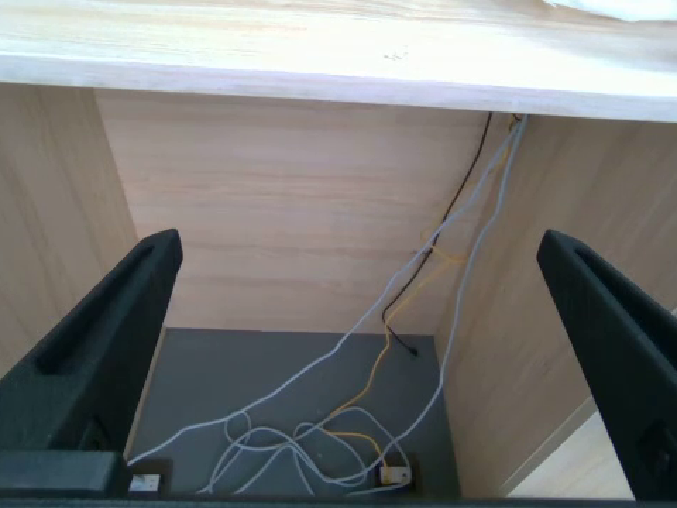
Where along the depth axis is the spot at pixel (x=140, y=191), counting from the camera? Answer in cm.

Approximately 93.8 cm.

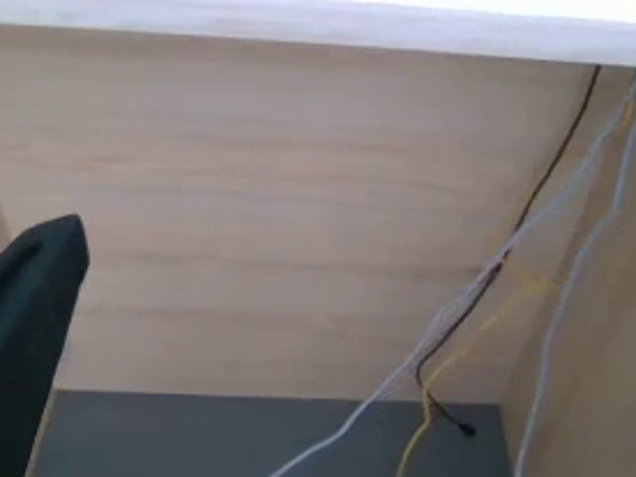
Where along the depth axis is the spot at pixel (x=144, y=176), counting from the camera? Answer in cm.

Approximately 94.1 cm.

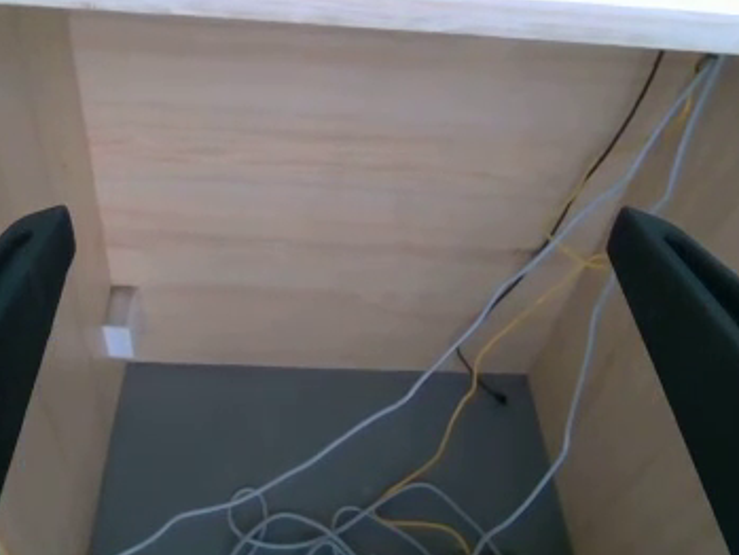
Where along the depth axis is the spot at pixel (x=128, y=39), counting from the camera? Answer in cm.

Approximately 77.3 cm.

